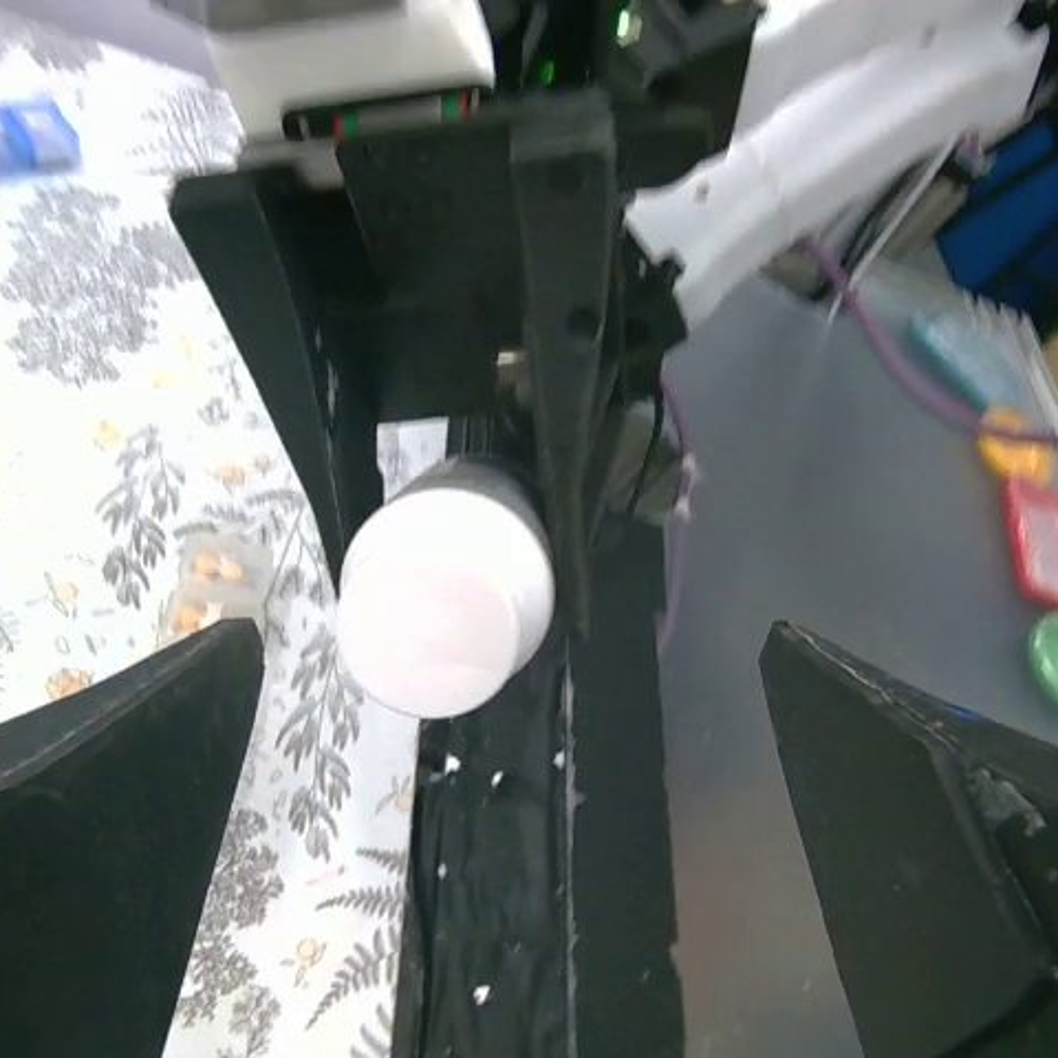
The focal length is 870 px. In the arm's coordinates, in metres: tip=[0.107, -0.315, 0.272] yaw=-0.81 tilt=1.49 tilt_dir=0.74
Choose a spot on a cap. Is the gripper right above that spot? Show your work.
Cap: pixel (446, 596)
Where the gripper would land: (445, 725)
Gap right in the picture ≈ -0.007 m
Gap up in the picture ≈ 0.019 m
Picture right, in the arm's axes = (cos(yaw), sin(yaw)) = (cos(-0.81), sin(-0.81)) = (0.689, -0.724)
Picture up, in the arm's axes = (-sin(yaw), cos(yaw)) = (0.724, 0.689)
Move = gap right × picture right + gap up × picture up = -0.007 × (0.689, -0.724) + 0.019 × (0.724, 0.689) = (0.009, 0.018) m
Target = tip + move = (0.107, -0.315) + (0.009, 0.018) = (0.116, -0.297) m
Distance to move = √(0.009² + 0.018²) = 0.02012 m
Lined up (within 0.02 m)? 0.02012 ≥ 0.02, so no
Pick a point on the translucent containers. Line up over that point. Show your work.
Translucent containers: pixel (221, 569)
Where the gripper would land: (445, 725)
Gap right in the picture ≈ -0.057 m
Gap up in the picture ≈ 0.147 m
Picture right, in the arm's axes = (cos(yaw), sin(yaw)) = (cos(-0.81), sin(-0.81)) = (0.689, -0.724)
Picture up, in the arm's axes = (-sin(yaw), cos(yaw)) = (0.724, 0.689)
Move = gap right × picture right + gap up × picture up = -0.057 × (0.689, -0.724) + 0.147 × (0.724, 0.689) = (0.067, 0.143) m
Target = tip + move = (0.107, -0.315) + (0.067, 0.143) = (0.174, -0.172) m
Distance to move = √(0.067² + 0.143²) = 0.158 m
Already lined up (within 0.02 m)? 0.158 ≥ 0.02, so no
